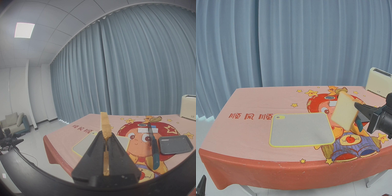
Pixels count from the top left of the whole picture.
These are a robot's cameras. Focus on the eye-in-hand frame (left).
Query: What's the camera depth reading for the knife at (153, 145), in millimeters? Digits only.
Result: 149
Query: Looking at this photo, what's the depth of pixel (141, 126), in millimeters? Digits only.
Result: 353
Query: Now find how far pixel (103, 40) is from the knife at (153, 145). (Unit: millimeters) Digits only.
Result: 1603
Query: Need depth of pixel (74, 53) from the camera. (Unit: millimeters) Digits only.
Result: 1648
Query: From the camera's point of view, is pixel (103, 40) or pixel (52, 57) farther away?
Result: pixel (52, 57)
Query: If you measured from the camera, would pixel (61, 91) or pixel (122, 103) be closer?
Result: pixel (122, 103)
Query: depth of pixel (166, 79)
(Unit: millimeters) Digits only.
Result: 622
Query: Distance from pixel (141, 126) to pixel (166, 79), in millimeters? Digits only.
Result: 878
